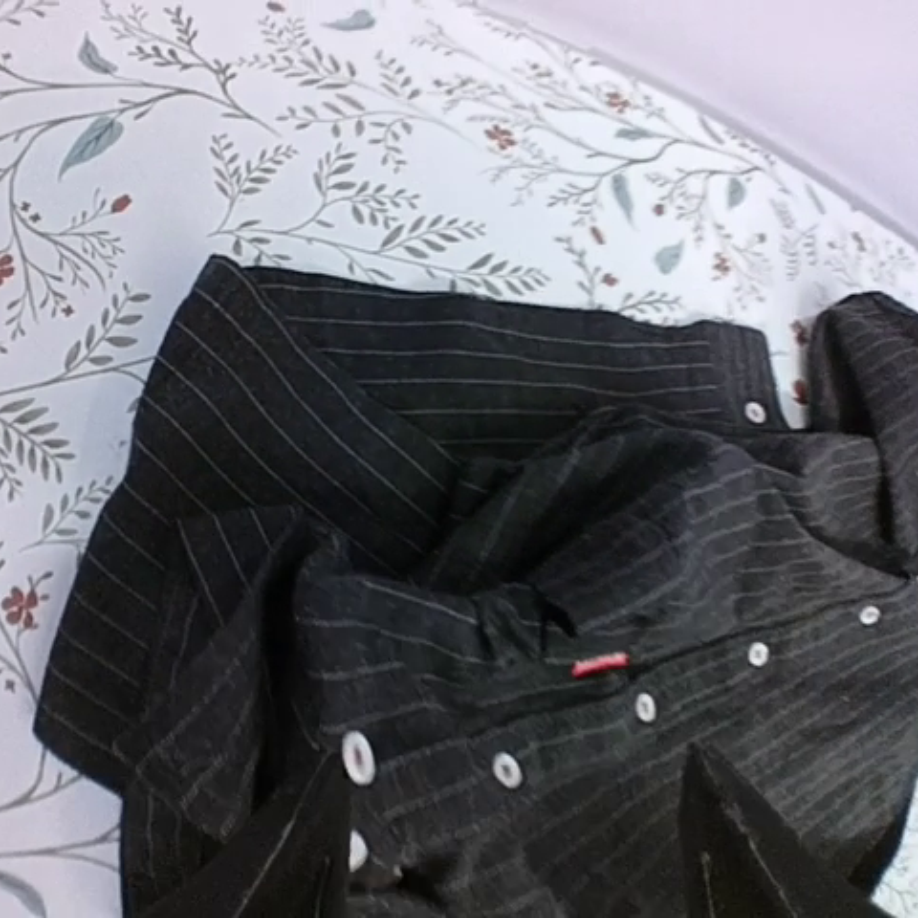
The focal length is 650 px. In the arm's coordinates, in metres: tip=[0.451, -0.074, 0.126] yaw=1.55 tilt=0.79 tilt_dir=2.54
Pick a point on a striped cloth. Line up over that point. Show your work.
Striped cloth: pixel (393, 507)
Where the gripper would land: (390, 709)
Gap right in the image ≈ 0.019 m
Gap up in the image ≈ 0.055 m
Image right, in the arm's axes = (cos(yaw), sin(yaw)) = (cos(1.55), sin(1.55)) = (0.021, 1.000)
Image up, in the arm's axes = (-sin(yaw), cos(yaw)) = (-1.000, 0.021)
Move = gap right · image right + gap up · image up = 0.019 · (0.021, 1.000) + 0.055 · (-1.000, 0.021) = (-0.055, 0.020) m
Goal = tip + move = (0.451, -0.074) + (-0.055, 0.020) = (0.396, -0.054) m
Distance to move = √((-0.055)² + 0.020²) = 0.059 m
Lined up before moving (within 0.02 m)? 0.059 ≥ 0.02, so no
